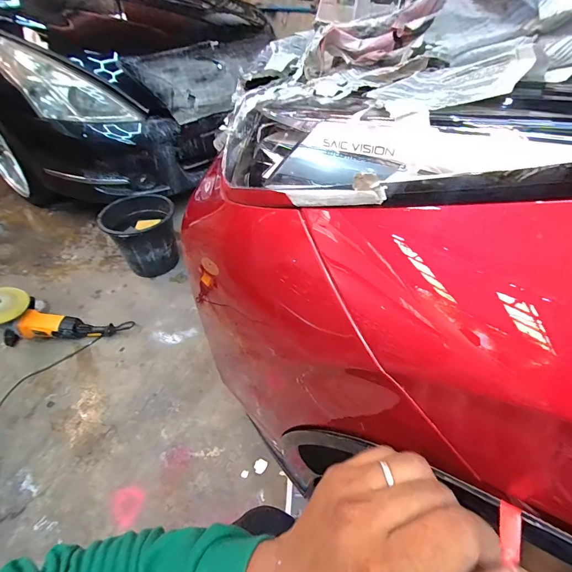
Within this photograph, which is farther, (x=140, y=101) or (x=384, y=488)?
(x=140, y=101)

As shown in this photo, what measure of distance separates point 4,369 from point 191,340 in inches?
25.96

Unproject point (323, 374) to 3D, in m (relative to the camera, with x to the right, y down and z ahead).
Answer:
(0.095, 0.225, 0.857)

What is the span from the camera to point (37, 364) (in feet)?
3.978

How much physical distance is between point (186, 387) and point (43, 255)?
46.88 inches

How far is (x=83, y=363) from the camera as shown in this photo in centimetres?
121.7

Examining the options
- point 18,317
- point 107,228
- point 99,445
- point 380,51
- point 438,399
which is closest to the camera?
point 438,399

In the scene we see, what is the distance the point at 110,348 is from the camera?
127.5cm

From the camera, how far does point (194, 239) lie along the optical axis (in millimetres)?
615

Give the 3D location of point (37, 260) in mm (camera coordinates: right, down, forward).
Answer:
(-1272, -129, 1718)

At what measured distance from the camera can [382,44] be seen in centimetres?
27.9

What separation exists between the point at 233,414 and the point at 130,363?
1.469ft

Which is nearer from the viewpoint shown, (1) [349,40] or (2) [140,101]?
(1) [349,40]

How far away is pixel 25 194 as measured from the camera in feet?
6.076

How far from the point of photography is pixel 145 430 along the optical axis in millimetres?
1058

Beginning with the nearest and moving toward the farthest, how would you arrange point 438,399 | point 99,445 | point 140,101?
1. point 438,399
2. point 99,445
3. point 140,101

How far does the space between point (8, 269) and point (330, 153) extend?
6.600 feet

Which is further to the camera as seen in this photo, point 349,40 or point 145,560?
point 349,40

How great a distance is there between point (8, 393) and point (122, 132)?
4.450 ft

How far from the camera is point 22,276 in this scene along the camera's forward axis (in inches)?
63.91

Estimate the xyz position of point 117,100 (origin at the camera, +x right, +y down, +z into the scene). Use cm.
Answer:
(-83.5, -92.3, 166.5)

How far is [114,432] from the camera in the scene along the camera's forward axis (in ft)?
3.459

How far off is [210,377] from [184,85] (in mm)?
1376
